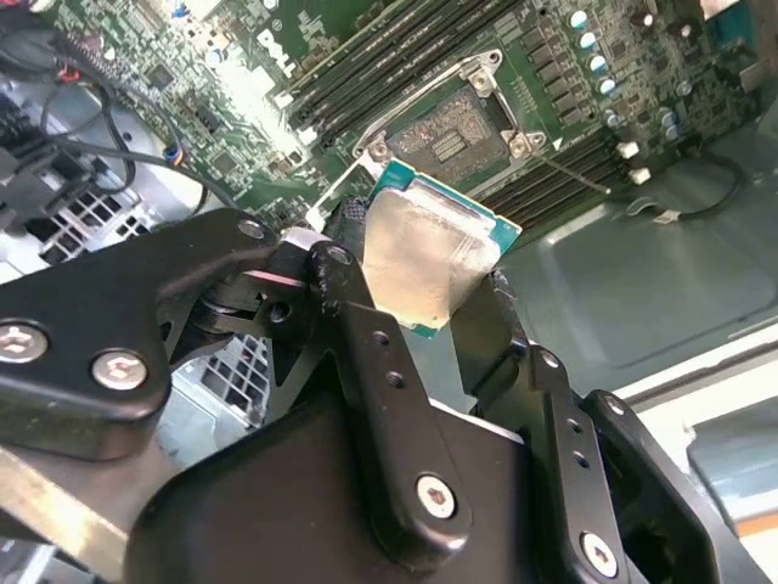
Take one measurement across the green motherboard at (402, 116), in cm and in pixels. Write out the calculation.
Real size ~ 34.6 cm
Opposite edges: (170, 116), (753, 116)
Size in pixels = 753 - 170 = 583 px
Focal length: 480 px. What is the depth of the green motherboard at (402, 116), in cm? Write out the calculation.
Distance from the camera = focal length * real size / size in pixels = 480 * 34.6 / 583 = 28.5 cm
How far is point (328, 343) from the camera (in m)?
0.090
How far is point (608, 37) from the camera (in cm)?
26.0
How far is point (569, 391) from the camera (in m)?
0.108
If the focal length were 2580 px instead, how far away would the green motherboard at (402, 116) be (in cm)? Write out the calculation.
Distance from the camera = focal length * real size / size in pixels = 2580 * 34.6 / 583 = 153.1 cm
